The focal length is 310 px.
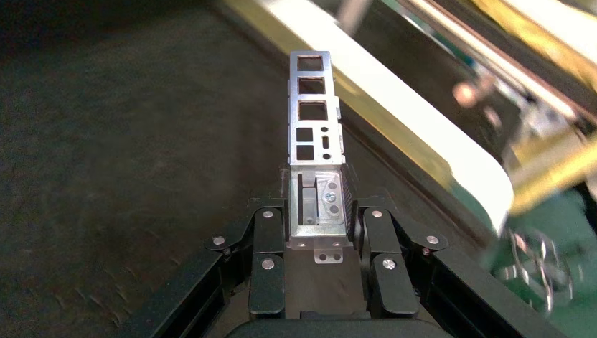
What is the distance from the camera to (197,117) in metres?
0.30

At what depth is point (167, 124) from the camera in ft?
0.92

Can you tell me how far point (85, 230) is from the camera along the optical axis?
21.2cm

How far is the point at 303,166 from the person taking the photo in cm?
16.2

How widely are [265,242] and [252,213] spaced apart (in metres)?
0.02

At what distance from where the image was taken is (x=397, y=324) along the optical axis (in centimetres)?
7.1

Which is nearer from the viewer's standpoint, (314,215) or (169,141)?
(314,215)

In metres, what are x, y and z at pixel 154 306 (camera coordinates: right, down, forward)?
(-0.038, 0.037, 0.082)

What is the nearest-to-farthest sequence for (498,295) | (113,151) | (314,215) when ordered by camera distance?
(498,295), (314,215), (113,151)

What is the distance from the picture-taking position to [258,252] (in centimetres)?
10.2

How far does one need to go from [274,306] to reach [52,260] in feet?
0.62

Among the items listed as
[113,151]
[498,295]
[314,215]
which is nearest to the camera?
[498,295]

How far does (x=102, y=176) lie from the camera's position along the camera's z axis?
23.6cm

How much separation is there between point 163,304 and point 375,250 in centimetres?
6.5

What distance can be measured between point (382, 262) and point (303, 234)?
0.169ft

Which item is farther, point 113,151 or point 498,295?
point 113,151

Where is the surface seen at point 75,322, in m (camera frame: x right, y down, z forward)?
(-0.135, 0.093, 0.185)

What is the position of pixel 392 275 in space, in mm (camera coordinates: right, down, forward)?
(28, 32, 92)

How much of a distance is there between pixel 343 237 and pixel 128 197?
176mm

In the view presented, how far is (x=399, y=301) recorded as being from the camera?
8.4 cm

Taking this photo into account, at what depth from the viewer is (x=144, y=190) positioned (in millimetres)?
242

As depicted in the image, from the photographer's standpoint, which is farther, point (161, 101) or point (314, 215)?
point (161, 101)
